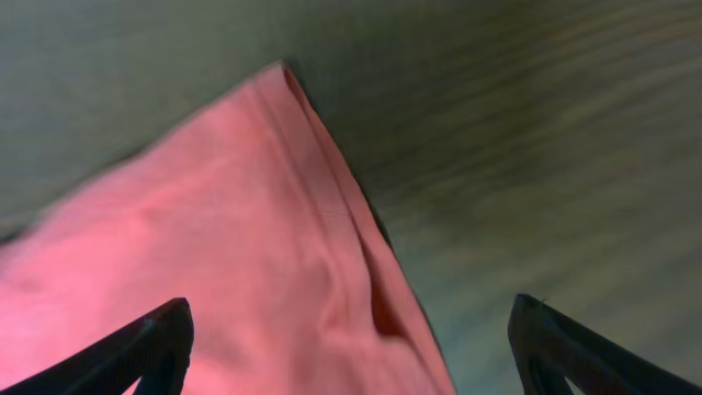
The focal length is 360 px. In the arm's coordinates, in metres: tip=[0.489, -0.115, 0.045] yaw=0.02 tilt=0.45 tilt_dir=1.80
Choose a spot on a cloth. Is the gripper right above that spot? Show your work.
Cloth: at (227, 223)
Where the gripper would land: (360, 280)
Error right in the image ≈ -0.059 m
Error up in the image ≈ 0.023 m
Image right, in the arm's axes = (cos(yaw), sin(yaw)) = (cos(0.02), sin(0.02)) = (1.000, 0.020)
Image up, in the arm's axes = (-sin(yaw), cos(yaw)) = (-0.020, 1.000)
Move = error right · image right + error up · image up = -0.059 · (1.000, 0.020) + 0.023 · (-0.020, 1.000) = (-0.059, 0.022) m
New position = tip + move = (0.489, -0.115) + (-0.059, 0.022) = (0.430, -0.093) m
Distance to move = √((-0.059)² + 0.022²) = 0.063 m
Lined up (within 0.02 m)? 0.063 ≥ 0.02, so no
